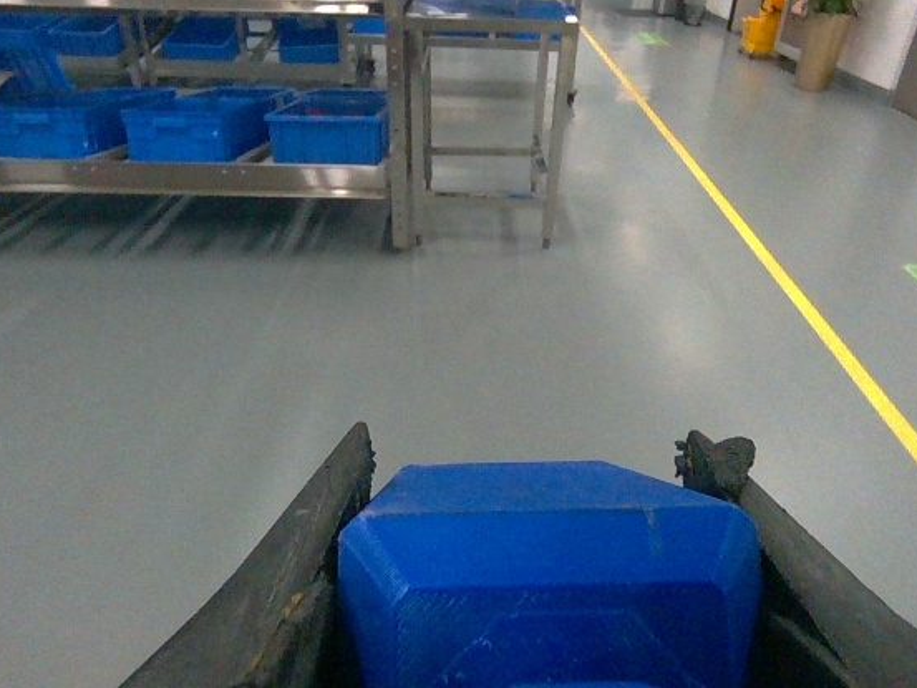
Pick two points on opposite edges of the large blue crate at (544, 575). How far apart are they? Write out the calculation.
Actual span: about 4.3 cm
Opposite edges: (339, 575), (760, 575)
Span in pixels = 760 - 339 = 421 px
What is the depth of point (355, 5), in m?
1.87
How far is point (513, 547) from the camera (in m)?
0.07
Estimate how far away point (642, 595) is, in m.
0.06
